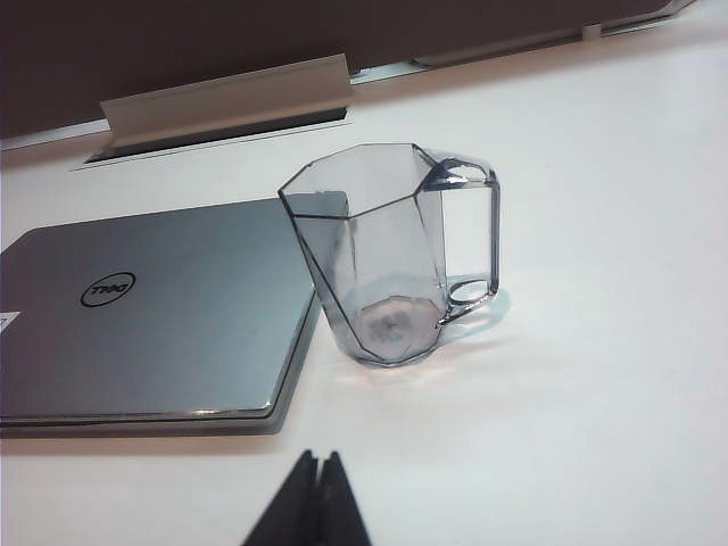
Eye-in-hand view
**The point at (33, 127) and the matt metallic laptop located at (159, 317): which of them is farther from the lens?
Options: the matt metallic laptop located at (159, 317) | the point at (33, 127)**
the point at (33, 127)

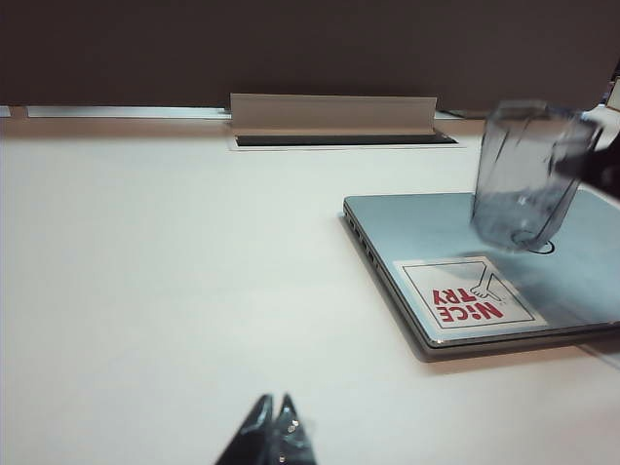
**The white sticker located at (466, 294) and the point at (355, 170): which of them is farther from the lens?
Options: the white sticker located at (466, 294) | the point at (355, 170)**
the point at (355, 170)

